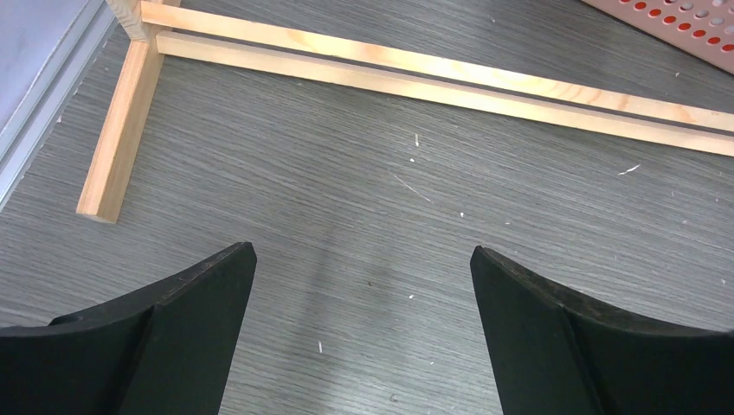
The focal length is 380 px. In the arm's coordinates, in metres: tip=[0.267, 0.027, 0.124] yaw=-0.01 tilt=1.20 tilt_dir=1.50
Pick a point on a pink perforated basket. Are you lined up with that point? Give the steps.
Pink perforated basket: at (692, 23)
Spot straight below the gripper: (335, 287)
Gap right in the image ~ 0.309 m
Gap up in the image ~ 0.234 m
Image right, in the arm's axes = (cos(yaw), sin(yaw)) = (cos(-0.01), sin(-0.01)) = (1.000, -0.010)
Image up, in the arm's axes = (-sin(yaw), cos(yaw)) = (0.010, 1.000)
Move = gap right * image right + gap up * image up = 0.309 * (1.000, -0.010) + 0.234 * (0.010, 1.000) = (0.311, 0.231) m
Goal = tip + move = (0.267, 0.027) + (0.311, 0.231) = (0.578, 0.258) m
Distance to move = sqrt(0.311**2 + 0.231**2) = 0.387 m
Lined up (within 0.02 m)? 0.387 >= 0.02, so no
